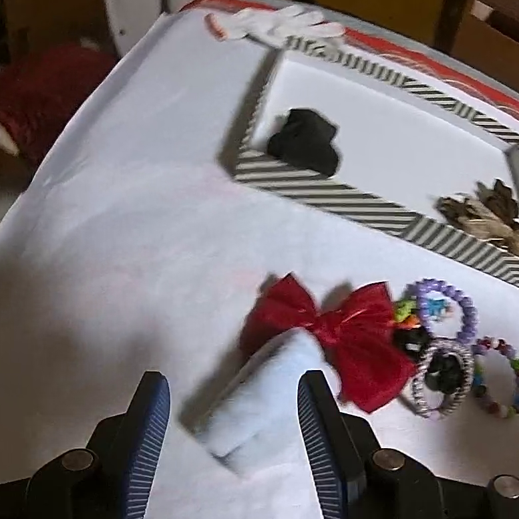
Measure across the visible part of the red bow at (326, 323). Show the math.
True size ≈ 10.8 cm
Opposite edges: (263, 294), (413, 365)
Size in pixels = √((413 − 263)² + (365 − 294)²) = 166 px
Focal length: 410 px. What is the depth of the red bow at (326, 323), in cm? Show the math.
Distance from the camera = focal length × true size ÷ size in pixels = 410 × 10.8 ÷ 166 = 26.7 cm
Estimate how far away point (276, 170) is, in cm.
30.5
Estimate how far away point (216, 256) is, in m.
0.29
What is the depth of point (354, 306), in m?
0.26
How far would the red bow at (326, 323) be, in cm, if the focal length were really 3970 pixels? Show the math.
Distance from the camera = focal length × true size ÷ size in pixels = 3970 × 10.8 ÷ 166 = 258.3 cm
